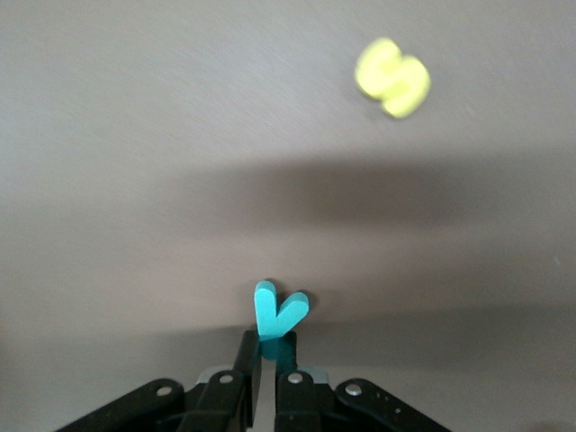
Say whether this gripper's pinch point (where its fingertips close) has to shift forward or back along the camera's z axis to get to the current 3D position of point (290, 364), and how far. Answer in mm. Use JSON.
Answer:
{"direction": "back", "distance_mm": 32}

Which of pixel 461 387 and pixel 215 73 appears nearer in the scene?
pixel 215 73

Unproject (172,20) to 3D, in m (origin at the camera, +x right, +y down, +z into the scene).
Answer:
(-0.046, -0.077, 0.134)

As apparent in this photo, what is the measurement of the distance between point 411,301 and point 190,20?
0.481 ft

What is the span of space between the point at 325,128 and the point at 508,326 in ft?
0.381

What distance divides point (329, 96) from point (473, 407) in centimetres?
15.4

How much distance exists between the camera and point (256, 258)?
15.4 centimetres

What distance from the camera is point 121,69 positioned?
14.0 centimetres

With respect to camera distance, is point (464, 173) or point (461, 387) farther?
point (461, 387)

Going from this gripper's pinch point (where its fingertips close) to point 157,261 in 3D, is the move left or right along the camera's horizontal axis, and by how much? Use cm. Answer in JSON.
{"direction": "left", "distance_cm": 5.0}

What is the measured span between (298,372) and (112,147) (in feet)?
0.389

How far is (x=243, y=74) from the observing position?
136 millimetres

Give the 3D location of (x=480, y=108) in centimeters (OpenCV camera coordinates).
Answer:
(7.2, -4.2, 13.1)

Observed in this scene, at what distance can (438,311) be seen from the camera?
0.152 meters

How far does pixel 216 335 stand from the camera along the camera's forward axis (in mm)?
165

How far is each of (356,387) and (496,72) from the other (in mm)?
122

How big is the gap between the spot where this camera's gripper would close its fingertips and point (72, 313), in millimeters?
99

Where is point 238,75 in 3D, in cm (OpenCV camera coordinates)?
(-2.0, -5.7, 13.7)

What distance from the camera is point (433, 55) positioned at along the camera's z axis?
0.128 meters

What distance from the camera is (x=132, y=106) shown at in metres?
0.144

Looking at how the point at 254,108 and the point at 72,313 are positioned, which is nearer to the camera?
the point at 254,108

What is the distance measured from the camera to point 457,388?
15.9cm

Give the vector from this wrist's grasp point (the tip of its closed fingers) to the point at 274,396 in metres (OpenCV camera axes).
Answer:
(0.002, 0.024, 0.006)

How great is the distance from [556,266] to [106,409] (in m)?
0.172

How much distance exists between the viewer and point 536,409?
158mm
